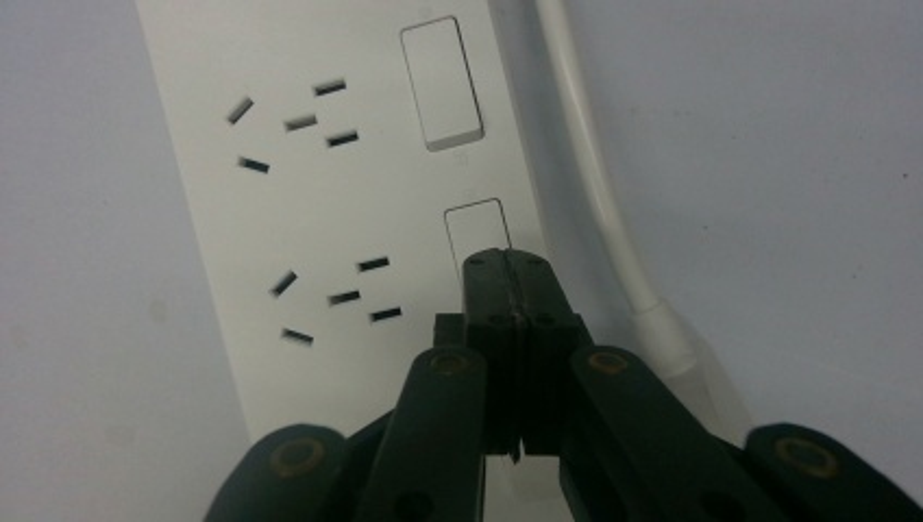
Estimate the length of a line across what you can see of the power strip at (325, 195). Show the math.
Actual size ≈ 8.3 cm
Opposite edges: (197, 229), (520, 146)
Size in the image = sqrt((520 - 197)^2 + (229 - 146)^2) = 333 px
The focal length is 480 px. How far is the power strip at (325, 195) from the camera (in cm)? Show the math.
Distance from the camera = focal length * actual size / size in the image = 480 * 8.3 / 333 = 12.0 cm
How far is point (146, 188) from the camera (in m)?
0.145
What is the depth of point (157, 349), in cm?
14.8
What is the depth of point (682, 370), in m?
0.112
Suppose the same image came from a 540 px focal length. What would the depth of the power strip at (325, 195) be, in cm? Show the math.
Distance from the camera = focal length * actual size / size in the image = 540 * 8.3 / 333 = 13.5 cm
